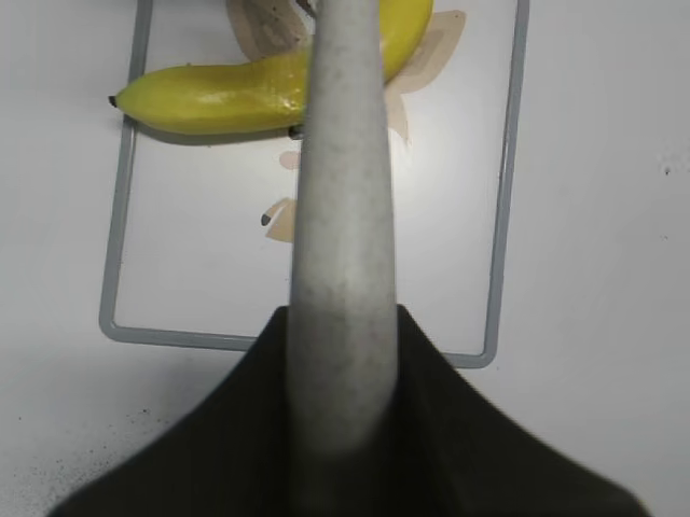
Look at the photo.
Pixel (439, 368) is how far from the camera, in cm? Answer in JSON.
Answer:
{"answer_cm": 9.0}
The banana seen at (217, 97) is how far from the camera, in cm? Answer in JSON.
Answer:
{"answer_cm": 25.9}
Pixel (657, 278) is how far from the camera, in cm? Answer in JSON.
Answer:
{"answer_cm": 31.7}
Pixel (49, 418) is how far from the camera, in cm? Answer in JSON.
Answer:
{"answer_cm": 28.6}
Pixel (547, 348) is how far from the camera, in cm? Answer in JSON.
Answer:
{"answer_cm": 31.2}
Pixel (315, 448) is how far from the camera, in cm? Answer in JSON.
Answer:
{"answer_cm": 8.1}
